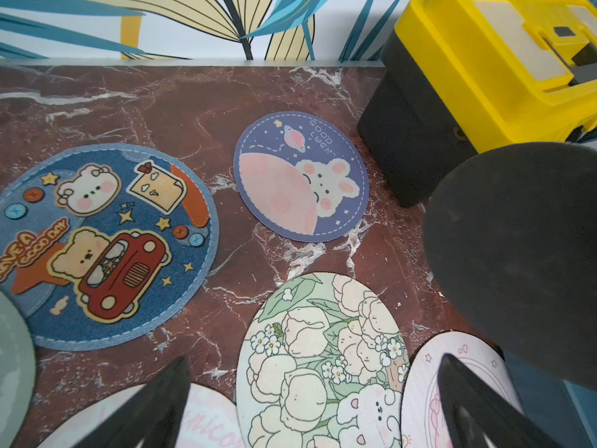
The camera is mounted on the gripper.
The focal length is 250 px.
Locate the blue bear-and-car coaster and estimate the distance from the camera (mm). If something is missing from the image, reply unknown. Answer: 96,244, 234 millimetres
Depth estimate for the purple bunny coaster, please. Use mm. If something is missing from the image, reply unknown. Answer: 317 millimetres
